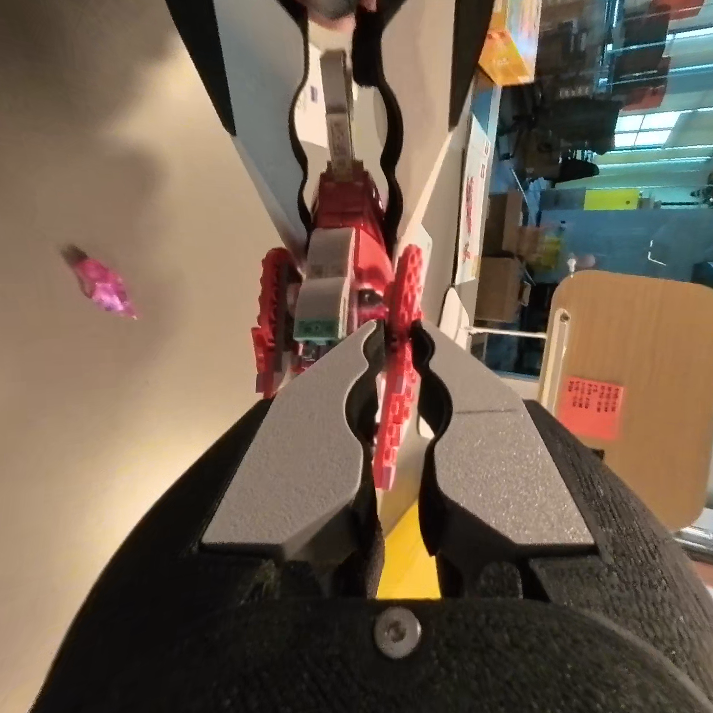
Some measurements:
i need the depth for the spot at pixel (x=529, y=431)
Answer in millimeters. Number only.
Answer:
82
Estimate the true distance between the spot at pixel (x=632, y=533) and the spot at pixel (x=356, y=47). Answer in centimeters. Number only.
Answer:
17.1
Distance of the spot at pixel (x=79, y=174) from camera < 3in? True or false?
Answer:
false
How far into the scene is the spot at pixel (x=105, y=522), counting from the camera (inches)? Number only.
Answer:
7.5
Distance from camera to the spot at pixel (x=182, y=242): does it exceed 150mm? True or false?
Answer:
true
